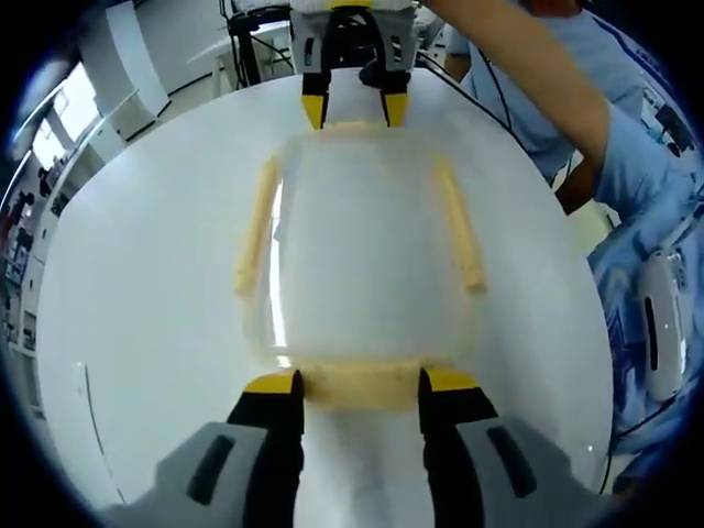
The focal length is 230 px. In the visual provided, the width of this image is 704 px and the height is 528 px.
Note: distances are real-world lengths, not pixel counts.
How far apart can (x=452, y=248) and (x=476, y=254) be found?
1.9 centimetres

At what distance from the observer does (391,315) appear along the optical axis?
0.132m

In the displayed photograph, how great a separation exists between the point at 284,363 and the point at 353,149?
180 millimetres

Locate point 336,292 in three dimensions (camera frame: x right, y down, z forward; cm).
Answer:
(-1.3, 1.7, 13.9)

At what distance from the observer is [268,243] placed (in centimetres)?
15.3

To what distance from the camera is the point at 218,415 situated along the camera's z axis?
10.4 cm

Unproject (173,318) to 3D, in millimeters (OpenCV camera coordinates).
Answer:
(-139, 42, 130)

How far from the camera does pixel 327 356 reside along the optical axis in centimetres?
12.3

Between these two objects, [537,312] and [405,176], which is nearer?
[537,312]

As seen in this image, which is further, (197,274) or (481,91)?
(481,91)

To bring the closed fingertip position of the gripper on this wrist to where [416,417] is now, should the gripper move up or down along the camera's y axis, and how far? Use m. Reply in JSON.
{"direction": "down", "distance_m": 0.036}

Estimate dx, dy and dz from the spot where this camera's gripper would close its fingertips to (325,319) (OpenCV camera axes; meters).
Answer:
(-0.016, -0.017, 0.008)

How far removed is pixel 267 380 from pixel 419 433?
3.51 inches

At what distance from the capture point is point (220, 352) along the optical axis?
0.401 feet

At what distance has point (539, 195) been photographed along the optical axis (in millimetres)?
175

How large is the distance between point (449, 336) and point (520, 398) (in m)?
0.074

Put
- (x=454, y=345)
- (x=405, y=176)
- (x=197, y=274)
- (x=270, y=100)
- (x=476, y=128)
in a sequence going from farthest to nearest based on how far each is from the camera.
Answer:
(x=270, y=100), (x=476, y=128), (x=405, y=176), (x=197, y=274), (x=454, y=345)

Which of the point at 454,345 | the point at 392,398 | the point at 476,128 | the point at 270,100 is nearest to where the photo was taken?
the point at 392,398

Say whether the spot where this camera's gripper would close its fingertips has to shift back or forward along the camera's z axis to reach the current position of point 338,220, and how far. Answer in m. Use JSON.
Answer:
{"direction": "forward", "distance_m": 0.035}

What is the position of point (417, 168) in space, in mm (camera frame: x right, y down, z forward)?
(51, -80, 181)

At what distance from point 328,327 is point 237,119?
28.6 cm

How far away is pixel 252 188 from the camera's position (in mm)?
176

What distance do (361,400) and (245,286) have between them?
0.329 feet

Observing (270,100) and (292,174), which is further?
(270,100)

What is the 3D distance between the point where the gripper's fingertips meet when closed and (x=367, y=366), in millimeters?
18

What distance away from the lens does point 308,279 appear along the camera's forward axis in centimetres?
14.2

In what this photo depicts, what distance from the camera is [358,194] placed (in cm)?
16.9
